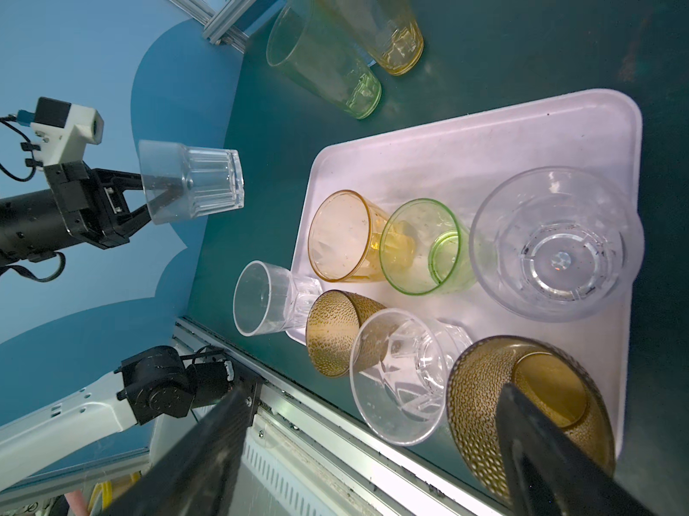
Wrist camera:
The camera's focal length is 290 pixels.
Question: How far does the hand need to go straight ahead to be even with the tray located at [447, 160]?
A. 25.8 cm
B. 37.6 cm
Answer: A

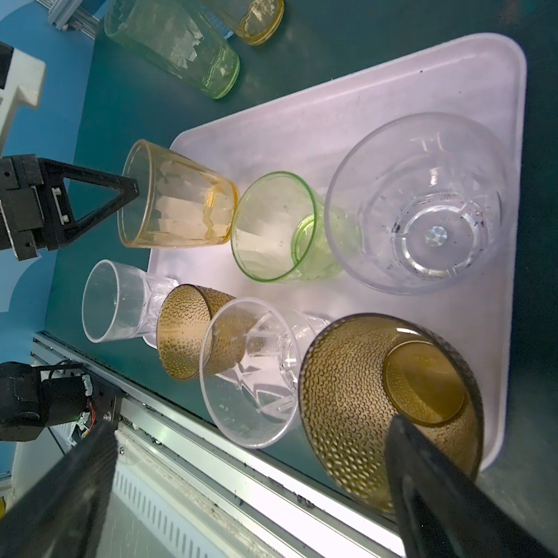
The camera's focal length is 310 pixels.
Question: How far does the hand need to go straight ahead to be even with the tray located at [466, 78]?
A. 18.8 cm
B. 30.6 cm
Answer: A

